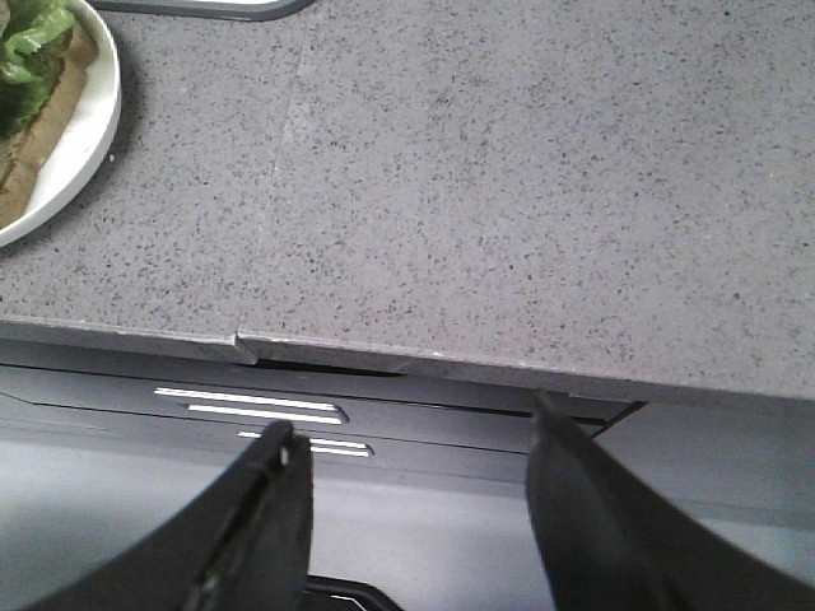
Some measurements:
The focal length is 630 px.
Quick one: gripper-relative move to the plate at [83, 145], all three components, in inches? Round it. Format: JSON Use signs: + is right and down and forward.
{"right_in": -7, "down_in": -1, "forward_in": 10}

